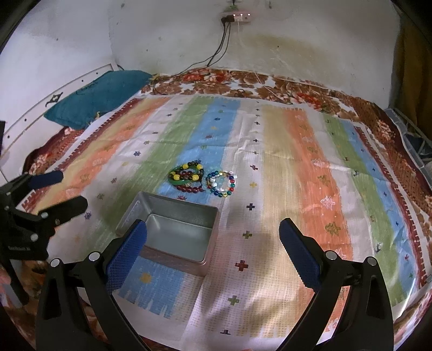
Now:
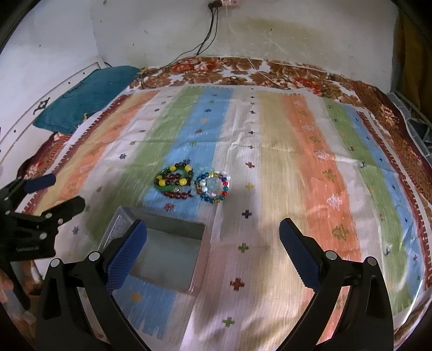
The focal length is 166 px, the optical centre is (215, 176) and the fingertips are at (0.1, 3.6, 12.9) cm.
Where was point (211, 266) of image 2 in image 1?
[218, 250]
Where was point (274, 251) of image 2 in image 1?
[275, 239]
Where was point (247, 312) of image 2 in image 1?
[250, 291]
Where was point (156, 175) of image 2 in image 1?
[170, 171]
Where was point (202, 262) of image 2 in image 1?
[211, 246]
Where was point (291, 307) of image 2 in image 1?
[289, 290]
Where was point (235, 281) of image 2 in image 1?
[239, 263]
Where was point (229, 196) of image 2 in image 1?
[235, 191]
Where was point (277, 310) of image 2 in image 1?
[277, 292]
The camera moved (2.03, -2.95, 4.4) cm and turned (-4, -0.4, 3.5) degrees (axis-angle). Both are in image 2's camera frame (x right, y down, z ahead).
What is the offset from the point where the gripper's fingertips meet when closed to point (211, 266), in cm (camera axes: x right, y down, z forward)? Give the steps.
Match in image 1: (218, 250)
Lens distortion: too large to triangulate
Estimated depth ≈ 22.0 cm
Right of the camera ≈ -0.6 cm
Down from the camera ≈ 13.3 cm
Offset = (right, down, depth) − fingertips = (-0.6, 13.3, 22.0) − (0.1, 3.6, 12.9) = (-0.7, 9.7, 9.1) cm
If I closed now, would that point be between the fingertips? no
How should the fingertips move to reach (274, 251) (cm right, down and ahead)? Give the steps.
Match in image 1: (275, 239)
Lens distortion: too large to triangulate
Estimated depth ≈ 22.3 cm
Right of the camera ≈ 9.0 cm
Down from the camera ≈ 11.4 cm
Offset = (right, down, depth) − fingertips = (9.0, 11.4, 22.3) − (0.1, 3.6, 12.9) = (8.9, 7.8, 9.4) cm
If I closed now, would that point be between the fingertips? no
